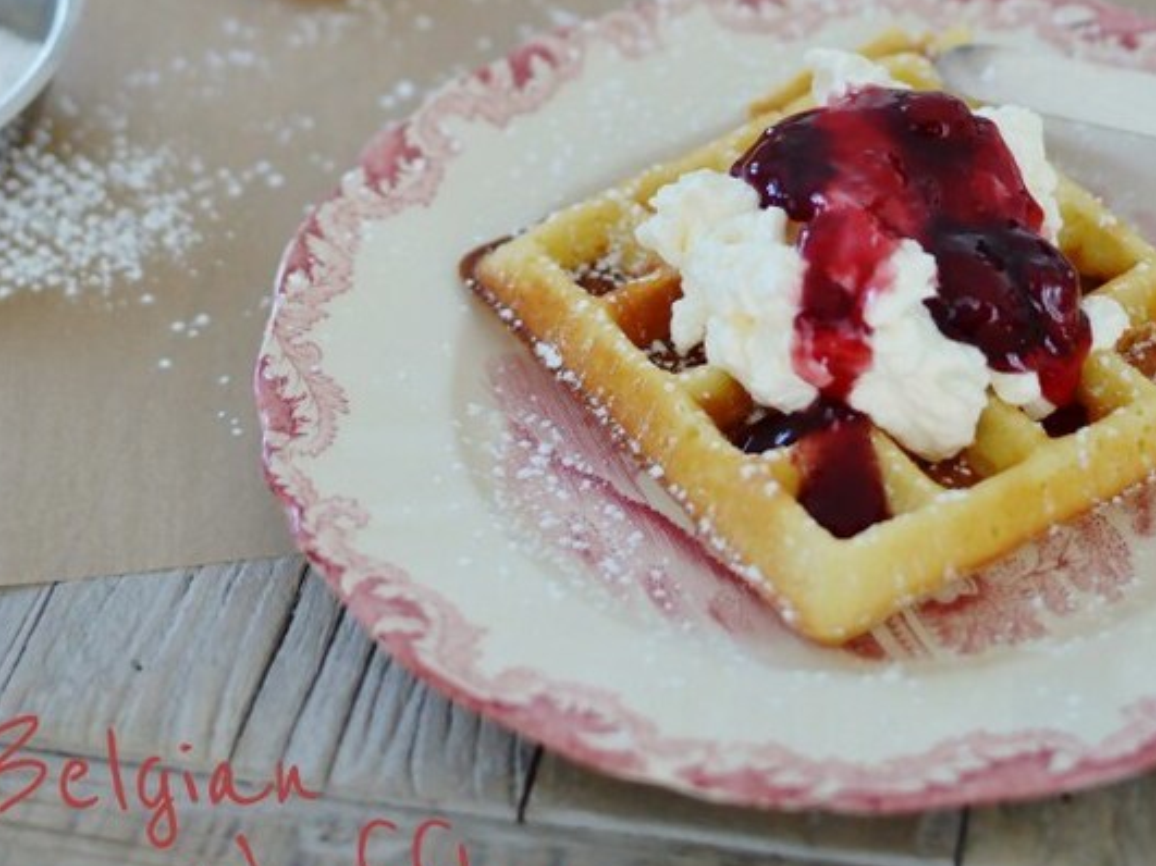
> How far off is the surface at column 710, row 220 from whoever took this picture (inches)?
23.6 inches.
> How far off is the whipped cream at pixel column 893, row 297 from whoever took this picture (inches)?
22.7 inches.
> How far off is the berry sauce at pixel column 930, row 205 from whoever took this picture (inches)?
23.1 inches.
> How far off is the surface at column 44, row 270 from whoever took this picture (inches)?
26.0 inches.
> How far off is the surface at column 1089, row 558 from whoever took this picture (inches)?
22.6 inches.
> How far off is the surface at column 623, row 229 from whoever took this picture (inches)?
24.6 inches.
